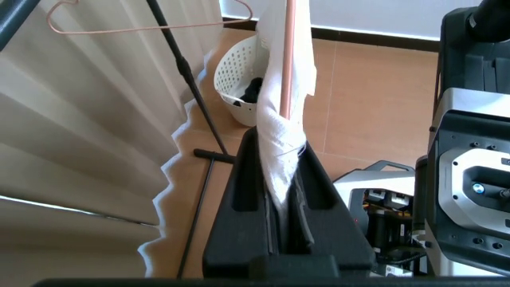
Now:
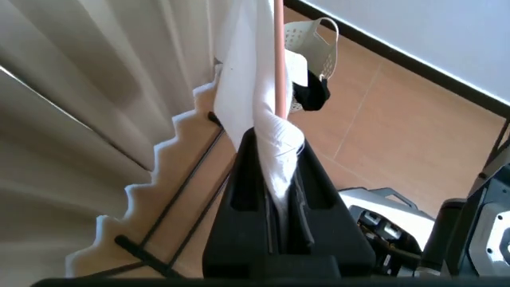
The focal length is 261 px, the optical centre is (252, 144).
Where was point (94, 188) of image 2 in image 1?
[107, 261]
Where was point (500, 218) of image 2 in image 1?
[456, 163]
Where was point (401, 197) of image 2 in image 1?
[396, 165]
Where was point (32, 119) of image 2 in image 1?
[21, 222]
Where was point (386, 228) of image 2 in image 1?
[393, 199]
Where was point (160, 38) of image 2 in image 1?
[119, 103]
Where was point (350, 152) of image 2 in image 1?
[336, 139]
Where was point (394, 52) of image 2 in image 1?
[343, 33]
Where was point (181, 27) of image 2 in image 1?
[137, 85]
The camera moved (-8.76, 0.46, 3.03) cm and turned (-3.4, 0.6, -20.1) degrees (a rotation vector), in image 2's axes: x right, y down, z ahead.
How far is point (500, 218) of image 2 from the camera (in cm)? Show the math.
In image 1: (456, 163)
Lens distortion: small
Without the rotation = (456, 163) rotated by (3.4, -0.6, 20.1) degrees = (434, 215)
Parallax in x = 434 - 500 = -66 px
Pixels from centre = 434 - 252 = 182 px
Depth = (focal length · move right - pixels from centre · move ahead) / parallax = (261 · (-8.76) - 182 · 3.03) / (-66) = (-2286.36 - 551.46) / (-66) = -2837.82 / (-66) = 43.0 cm
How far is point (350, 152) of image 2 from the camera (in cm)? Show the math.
In image 1: (336, 139)
Lens distortion: small
Without the rotation = (336, 139) rotated by (3.4, -0.6, 20.1) degrees = (332, 152)
Parallax in x = 332 - 350 = -18 px
Pixels from centre = 332 - 252 = 80 px
Depth = (focal length · move right - pixels from centre · move ahead) / parallax = (261 · (-8.76) - 80 · 3.03) / (-18) = (-2286.36 - 242.4) / (-18) = -2528.76 / (-18) = 140.5 cm
